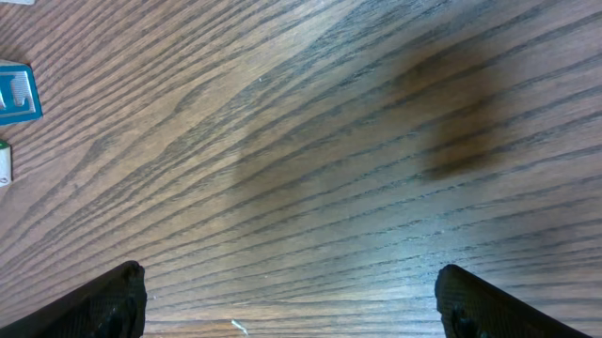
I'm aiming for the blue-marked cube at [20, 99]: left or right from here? left
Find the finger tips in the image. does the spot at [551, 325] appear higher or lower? lower
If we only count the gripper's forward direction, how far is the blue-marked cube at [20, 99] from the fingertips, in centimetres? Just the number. 8.9
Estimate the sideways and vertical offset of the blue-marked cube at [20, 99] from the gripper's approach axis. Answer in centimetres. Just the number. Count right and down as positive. -14.9, -3.7
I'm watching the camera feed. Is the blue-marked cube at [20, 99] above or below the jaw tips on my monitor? above
